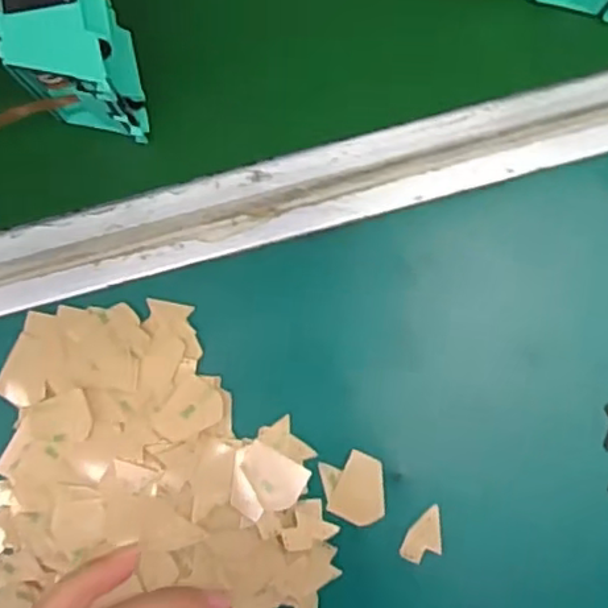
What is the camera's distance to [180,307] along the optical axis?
352 millimetres

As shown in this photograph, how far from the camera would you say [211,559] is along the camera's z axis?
338 mm

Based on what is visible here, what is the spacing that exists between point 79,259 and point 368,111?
0.197m

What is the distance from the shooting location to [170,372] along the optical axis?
34.6 centimetres

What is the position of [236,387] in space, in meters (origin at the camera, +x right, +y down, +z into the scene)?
(-0.030, 0.037, 0.349)

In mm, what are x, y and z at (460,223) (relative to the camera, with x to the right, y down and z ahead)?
(73, -38, 357)

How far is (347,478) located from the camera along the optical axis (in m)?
0.346

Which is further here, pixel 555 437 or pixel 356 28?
pixel 356 28

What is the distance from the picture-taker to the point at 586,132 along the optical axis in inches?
14.13

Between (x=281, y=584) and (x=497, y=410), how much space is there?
12.3cm

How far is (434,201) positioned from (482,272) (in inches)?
1.57

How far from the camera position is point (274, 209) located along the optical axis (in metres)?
0.358

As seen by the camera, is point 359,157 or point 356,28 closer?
point 359,157

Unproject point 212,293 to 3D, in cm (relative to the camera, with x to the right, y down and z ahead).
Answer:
(-4.2, -0.5, 35.4)

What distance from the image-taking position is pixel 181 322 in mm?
351

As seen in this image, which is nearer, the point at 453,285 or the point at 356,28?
the point at 453,285

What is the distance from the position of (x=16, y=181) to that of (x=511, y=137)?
0.800 feet

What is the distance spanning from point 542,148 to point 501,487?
0.516ft

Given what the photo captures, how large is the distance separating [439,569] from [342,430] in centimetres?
7.4

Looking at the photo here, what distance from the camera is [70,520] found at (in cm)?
33.5

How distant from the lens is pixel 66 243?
357mm
